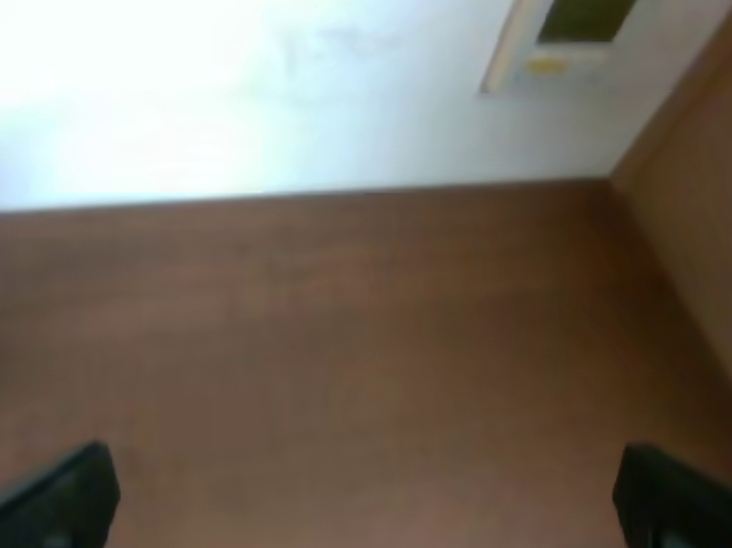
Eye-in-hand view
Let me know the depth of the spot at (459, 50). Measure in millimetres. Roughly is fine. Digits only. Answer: 476
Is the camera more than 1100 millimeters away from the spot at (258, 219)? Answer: no
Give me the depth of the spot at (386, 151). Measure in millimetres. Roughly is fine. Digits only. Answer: 566
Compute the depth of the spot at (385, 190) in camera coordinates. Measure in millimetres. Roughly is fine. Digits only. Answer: 612
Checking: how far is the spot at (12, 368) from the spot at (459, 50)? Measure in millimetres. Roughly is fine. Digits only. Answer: 477
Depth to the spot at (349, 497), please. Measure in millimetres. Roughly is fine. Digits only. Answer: 416
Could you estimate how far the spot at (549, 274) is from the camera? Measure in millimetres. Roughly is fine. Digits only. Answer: 580
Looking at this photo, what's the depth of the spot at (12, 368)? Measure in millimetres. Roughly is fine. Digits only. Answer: 430
